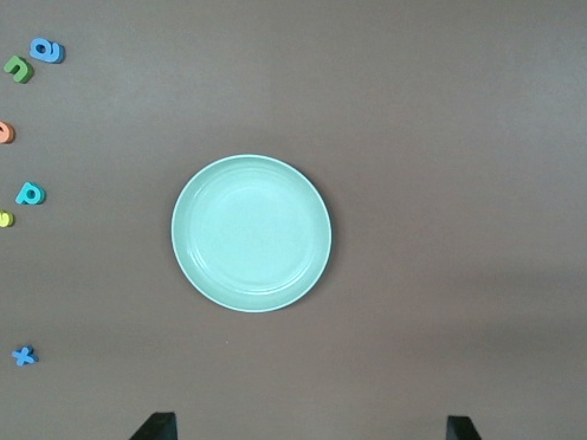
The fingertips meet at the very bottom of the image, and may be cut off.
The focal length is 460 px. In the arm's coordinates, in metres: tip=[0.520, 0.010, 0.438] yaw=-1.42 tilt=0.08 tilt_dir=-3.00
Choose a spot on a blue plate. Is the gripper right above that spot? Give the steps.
Blue plate: pixel (252, 234)
Where the gripper would land: (334, 240)
Gap right in the picture ≈ -0.105 m
Gap up in the picture ≈ 0.010 m
Picture right, in the arm's axes = (cos(yaw), sin(yaw)) = (cos(-1.42), sin(-1.42)) = (0.150, -0.989)
Picture up, in the arm's axes = (-sin(yaw), cos(yaw)) = (0.989, 0.150)
Move = gap right × picture right + gap up × picture up = -0.105 × (0.150, -0.989) + 0.010 × (0.989, 0.150) = (-0.006, 0.105) m
New position = tip + move = (0.520, 0.010) + (-0.006, 0.105) = (0.514, 0.115) m
Distance to move = √((-0.006)² + 0.105²) = 0.105 m
Lined up (within 0.02 m)? 0.105 ≥ 0.02, so no
